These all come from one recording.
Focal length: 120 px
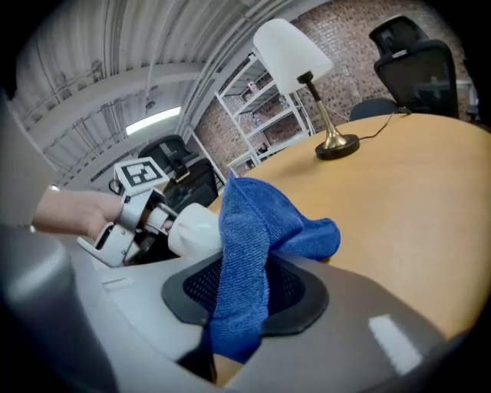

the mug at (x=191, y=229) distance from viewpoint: 0.4 ft.
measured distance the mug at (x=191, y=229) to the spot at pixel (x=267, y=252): 0.3 ft.
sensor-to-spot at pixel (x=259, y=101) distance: 5.4 ft.
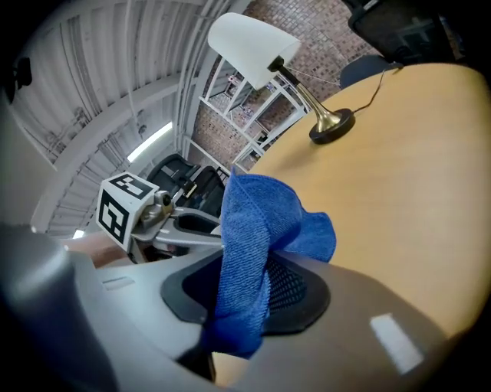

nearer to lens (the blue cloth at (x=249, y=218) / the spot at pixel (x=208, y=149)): The blue cloth at (x=249, y=218).
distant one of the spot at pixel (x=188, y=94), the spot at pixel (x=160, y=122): The spot at pixel (x=160, y=122).
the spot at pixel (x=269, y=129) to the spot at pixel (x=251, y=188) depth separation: 6.9 ft.
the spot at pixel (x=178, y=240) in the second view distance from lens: 0.4 ft.
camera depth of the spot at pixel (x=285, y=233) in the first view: 0.3 ft.
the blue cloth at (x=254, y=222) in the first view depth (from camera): 0.3 ft.
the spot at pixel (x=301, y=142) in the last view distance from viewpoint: 1.2 ft.
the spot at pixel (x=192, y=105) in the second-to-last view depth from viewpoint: 7.8 ft.
